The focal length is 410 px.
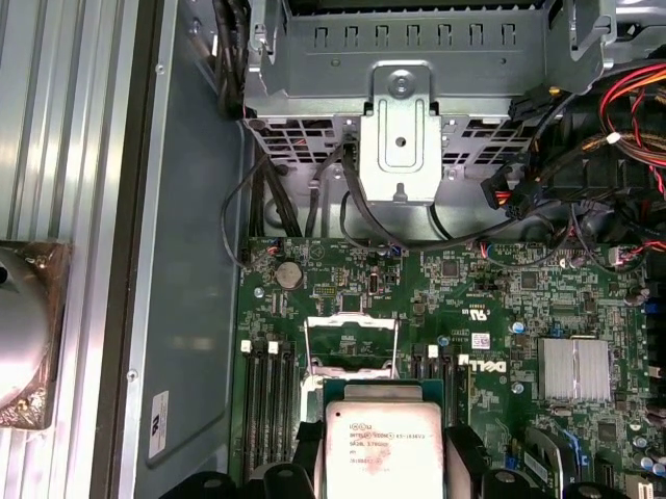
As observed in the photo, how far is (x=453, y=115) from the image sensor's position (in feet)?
0.805

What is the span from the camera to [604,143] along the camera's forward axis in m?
0.229

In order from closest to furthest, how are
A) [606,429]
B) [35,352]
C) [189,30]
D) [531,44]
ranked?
[189,30] < [531,44] < [606,429] < [35,352]

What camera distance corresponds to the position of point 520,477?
0.338ft

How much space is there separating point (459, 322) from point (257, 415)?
0.166 m

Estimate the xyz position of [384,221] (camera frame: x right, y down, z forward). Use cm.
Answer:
(4.2, -2.7, 33.4)

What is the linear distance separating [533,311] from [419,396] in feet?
0.640

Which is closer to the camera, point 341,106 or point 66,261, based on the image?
point 341,106

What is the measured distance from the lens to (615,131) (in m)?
0.210

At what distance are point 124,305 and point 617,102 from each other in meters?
0.281

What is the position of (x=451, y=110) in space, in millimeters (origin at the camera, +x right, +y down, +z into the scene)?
(70, -87, 245)

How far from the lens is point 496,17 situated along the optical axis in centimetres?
24.6

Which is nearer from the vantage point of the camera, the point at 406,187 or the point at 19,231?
the point at 406,187

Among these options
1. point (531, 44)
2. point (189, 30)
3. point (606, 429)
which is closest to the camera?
point (189, 30)

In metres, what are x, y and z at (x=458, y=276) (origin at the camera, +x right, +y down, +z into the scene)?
(0.094, 0.016, 0.310)

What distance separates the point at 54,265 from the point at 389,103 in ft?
1.025

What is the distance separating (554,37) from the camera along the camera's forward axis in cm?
23.0

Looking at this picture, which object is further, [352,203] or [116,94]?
[116,94]

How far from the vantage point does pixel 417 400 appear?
144 mm

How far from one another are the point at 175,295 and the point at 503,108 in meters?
0.215

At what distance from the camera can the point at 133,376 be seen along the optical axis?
17.0 centimetres

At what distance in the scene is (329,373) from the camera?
30.1 centimetres

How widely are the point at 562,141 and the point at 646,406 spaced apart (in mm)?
200
